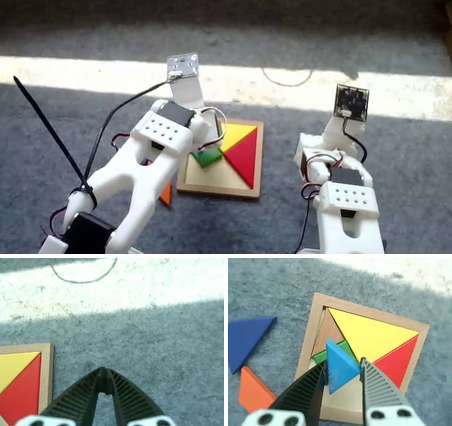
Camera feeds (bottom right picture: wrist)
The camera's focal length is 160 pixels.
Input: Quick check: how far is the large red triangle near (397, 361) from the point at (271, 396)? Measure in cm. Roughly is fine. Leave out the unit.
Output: 13
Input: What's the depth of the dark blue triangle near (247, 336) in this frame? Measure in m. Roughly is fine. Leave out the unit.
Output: 0.14
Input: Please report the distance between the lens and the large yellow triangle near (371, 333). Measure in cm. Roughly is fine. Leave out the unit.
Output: 15
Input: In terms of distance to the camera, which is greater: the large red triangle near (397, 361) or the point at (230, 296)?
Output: large red triangle near (397, 361)
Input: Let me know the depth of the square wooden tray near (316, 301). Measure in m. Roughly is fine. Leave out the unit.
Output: 0.14
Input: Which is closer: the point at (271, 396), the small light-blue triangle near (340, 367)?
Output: small light-blue triangle near (340, 367)
